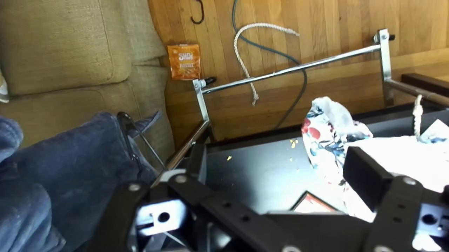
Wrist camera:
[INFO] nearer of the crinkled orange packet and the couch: The couch
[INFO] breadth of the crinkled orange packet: 5.4 inches
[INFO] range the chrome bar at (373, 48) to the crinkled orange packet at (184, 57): 28.9 inches
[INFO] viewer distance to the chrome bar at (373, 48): 35.6 inches
